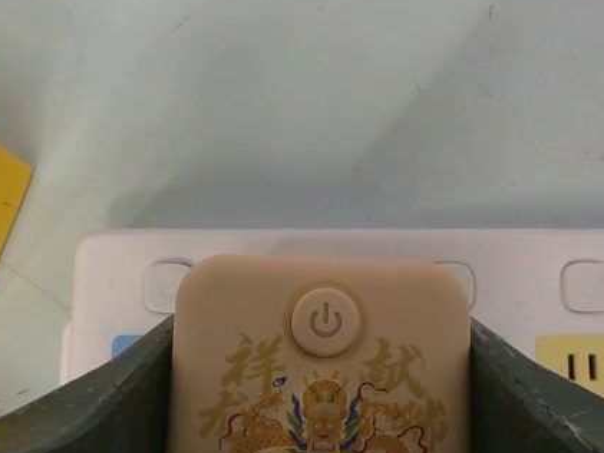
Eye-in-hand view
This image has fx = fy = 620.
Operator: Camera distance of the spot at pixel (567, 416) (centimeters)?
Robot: 8.1 cm.
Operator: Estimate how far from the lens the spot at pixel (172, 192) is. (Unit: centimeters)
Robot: 22.4 cm.
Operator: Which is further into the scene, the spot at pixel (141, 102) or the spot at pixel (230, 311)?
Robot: The spot at pixel (141, 102).
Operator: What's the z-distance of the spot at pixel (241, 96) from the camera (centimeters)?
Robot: 23.0 cm.
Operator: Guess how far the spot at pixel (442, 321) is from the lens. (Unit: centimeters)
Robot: 11.3 cm.
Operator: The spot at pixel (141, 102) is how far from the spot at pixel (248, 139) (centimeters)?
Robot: 4.2 cm.
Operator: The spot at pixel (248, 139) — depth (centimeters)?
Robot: 22.7 cm.
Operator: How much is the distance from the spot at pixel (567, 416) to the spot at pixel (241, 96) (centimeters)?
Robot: 17.6 cm.
